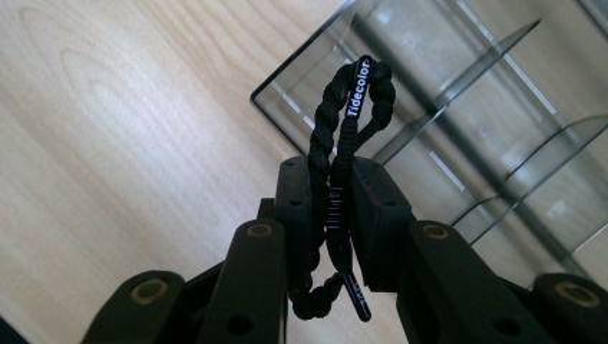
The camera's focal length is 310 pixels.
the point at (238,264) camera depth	60 mm
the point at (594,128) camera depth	168 mm
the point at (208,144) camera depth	172 mm
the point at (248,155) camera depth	173 mm
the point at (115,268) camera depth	180 mm
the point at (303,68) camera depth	164 mm
